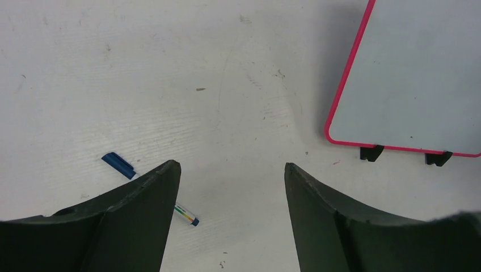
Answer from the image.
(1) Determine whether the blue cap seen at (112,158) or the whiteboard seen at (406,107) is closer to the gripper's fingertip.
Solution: the blue cap
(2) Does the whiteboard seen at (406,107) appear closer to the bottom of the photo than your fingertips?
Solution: no
